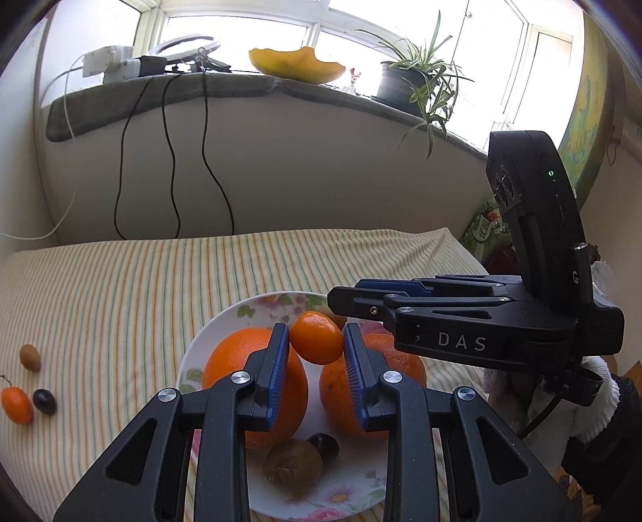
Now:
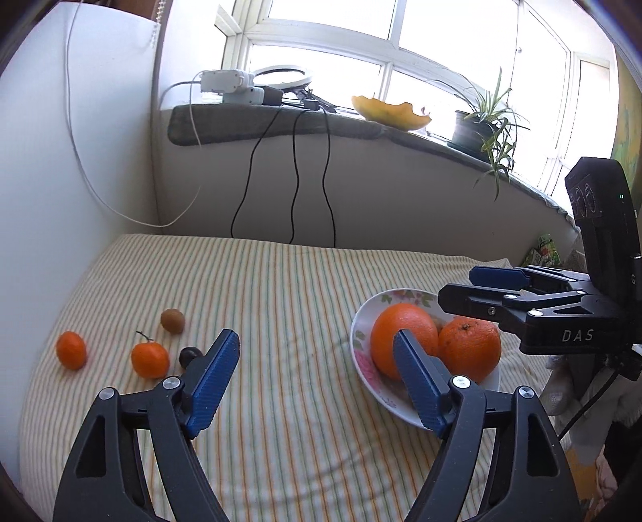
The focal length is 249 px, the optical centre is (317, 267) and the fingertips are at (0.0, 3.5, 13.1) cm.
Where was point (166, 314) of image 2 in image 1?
[22, 351]
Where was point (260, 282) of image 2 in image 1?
[107, 298]
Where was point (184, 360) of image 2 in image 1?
[38, 406]
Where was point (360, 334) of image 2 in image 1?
[197, 373]
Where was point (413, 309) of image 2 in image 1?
[261, 336]
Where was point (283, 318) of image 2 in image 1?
[124, 347]
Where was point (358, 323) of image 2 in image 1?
[191, 358]
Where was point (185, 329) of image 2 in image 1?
[41, 366]
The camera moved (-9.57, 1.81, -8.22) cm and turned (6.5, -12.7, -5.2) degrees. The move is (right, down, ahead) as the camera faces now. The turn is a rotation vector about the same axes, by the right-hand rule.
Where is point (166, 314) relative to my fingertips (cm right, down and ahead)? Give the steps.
In image 1: (22, 351)
Lens distortion: too large to triangulate
Depth by eye ≈ 21.0 cm
Right of the camera ≈ -14.9 cm
Down from the camera ≈ 4.6 cm
Offset = (right, down, depth) - fingertips = (-14.9, 4.6, 21.0) - (0.0, 3.5, 13.1) = (-14.9, 1.1, 7.9) cm
Is that point where the fingertips would close? no
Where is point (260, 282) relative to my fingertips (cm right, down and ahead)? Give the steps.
In image 1: (107, 298)
Lens distortion: too large to triangulate
Depth by eye ≈ 29.6 cm
Right of the camera = (x - centre x) × depth / focal length = (260 - 317) × 29.6 / 249 = -6.8 cm
Down from the camera = (y - centre y) × depth / focal length = (282 - 267) × 29.6 / 249 = 1.8 cm
Offset = (right, down, depth) - fingertips = (-6.8, 1.8, 29.6) - (0.0, 3.5, 13.1) = (-6.8, -1.7, 16.5) cm
Is that point where the fingertips would close? no
